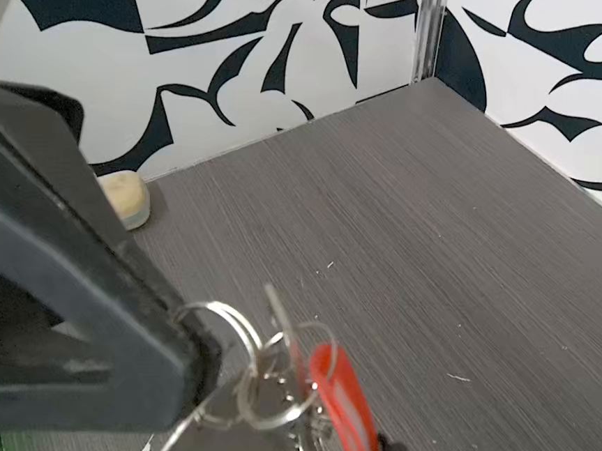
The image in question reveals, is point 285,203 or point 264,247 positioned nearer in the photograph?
point 264,247

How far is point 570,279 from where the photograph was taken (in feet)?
1.724

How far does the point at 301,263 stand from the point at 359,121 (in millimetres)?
285

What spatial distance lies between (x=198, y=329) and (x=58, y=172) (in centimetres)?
4.6

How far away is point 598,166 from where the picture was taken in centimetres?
61.5

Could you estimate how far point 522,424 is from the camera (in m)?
0.425

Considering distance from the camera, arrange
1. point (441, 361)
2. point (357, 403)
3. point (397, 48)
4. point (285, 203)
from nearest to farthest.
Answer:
point (357, 403) → point (441, 361) → point (285, 203) → point (397, 48)

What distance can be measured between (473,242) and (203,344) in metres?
0.531

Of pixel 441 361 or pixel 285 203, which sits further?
pixel 285 203

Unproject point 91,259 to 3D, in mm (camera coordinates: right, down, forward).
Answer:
(-38, 6, 97)

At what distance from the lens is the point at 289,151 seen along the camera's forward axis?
0.701 meters

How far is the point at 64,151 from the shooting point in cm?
11.8

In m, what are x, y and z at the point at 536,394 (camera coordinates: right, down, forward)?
(0.234, 0.157, 0.440)

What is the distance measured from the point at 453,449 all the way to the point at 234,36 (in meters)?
0.565

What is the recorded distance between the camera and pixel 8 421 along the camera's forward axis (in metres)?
0.103

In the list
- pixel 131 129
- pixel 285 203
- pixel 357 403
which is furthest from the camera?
pixel 131 129

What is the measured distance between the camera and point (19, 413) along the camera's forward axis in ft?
0.334

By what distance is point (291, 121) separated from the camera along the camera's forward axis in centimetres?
82.1

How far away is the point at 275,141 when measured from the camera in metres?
0.719

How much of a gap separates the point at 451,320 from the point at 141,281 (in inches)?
17.94

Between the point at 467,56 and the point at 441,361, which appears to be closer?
the point at 441,361

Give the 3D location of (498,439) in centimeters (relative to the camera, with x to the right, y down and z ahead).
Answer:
(18.4, 18.6, 41.9)

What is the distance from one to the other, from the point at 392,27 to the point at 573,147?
1.193 ft
